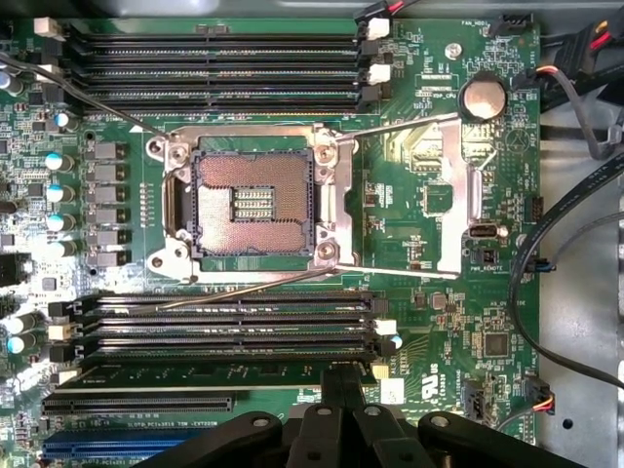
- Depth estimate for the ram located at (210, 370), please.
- 17.7 cm
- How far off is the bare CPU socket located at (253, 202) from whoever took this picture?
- 18.7 cm
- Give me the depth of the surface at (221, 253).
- 18.7 cm
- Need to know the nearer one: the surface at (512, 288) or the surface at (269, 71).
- The surface at (512, 288)
